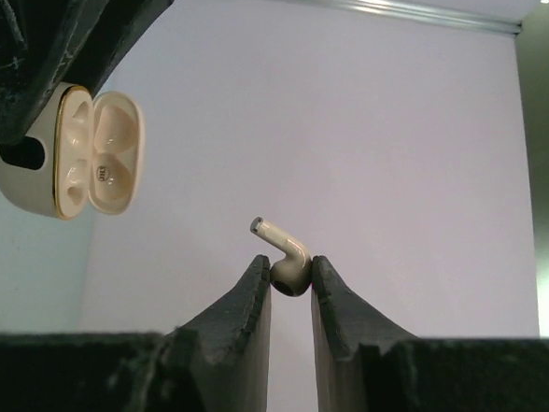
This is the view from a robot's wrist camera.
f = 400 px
The distance from the camera to pixel [183, 230] is 31 inches.
Pixel [422, 301] lies at roughly 31 inches from the camera.
distance from pixel [84, 329] to pixel [183, 230] is roughly 10 inches
In camera coordinates, pixel [307, 192] has a depth of 32 inches.
The estimated distance from pixel [196, 153] to pixel [526, 216] is 28 inches.
Pixel [84, 329] appears at a camera distance of 29 inches.
